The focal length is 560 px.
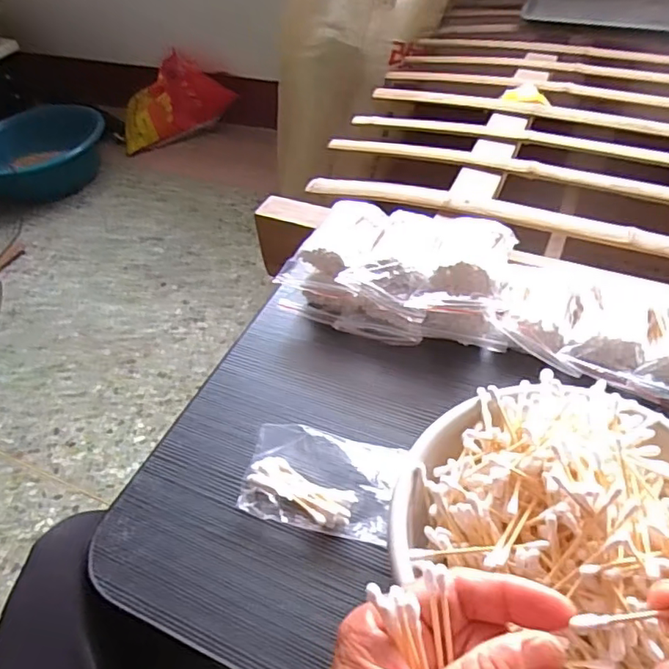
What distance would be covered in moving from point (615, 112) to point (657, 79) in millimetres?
117

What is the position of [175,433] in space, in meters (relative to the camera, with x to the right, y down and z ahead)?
(-0.124, 0.077, 0.436)

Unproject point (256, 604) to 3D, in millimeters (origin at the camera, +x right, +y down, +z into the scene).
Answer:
(-48, 166, 344)

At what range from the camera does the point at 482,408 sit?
0.35 m

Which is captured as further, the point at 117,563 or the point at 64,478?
the point at 64,478

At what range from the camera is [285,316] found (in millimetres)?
505

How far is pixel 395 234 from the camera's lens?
49.1 cm

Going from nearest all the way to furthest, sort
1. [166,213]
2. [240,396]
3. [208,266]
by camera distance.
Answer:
[240,396], [208,266], [166,213]

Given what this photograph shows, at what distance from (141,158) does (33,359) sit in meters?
0.77

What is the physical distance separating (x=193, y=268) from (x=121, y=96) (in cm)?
94.5

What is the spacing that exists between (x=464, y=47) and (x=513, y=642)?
104.7cm

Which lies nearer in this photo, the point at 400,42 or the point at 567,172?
the point at 567,172

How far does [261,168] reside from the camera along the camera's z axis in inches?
65.58

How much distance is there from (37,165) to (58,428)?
90.1 cm

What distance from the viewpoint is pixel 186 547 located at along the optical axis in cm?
37.3

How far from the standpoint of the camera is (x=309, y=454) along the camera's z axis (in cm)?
39.7

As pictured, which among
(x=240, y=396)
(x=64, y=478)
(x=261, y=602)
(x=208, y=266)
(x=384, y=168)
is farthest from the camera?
(x=208, y=266)

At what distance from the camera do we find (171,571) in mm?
362

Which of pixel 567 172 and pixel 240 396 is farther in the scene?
pixel 567 172

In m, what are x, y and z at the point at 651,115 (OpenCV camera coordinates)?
(0.438, -0.302, 0.771)

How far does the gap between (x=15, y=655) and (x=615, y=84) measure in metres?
0.96

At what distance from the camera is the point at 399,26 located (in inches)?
40.80

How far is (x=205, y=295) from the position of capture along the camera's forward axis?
128.9cm
